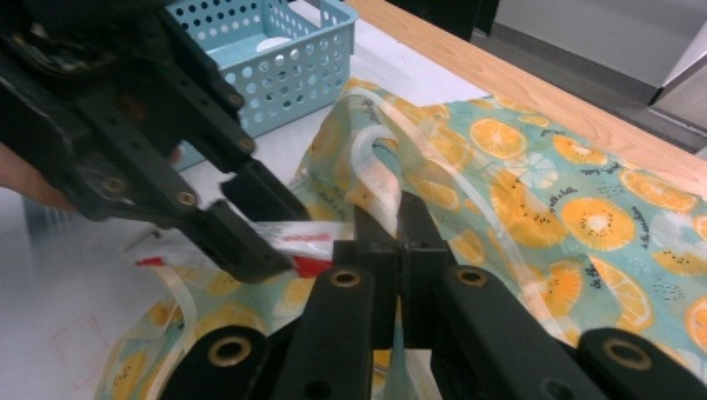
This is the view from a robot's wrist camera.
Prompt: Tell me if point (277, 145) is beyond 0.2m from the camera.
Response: Yes

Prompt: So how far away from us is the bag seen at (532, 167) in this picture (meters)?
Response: The camera is 0.303m from the bag seen at (532, 167).

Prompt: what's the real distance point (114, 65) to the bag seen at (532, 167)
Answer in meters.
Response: The distance is about 0.295m.

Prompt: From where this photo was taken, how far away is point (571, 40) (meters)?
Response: About 1.459m from the camera.

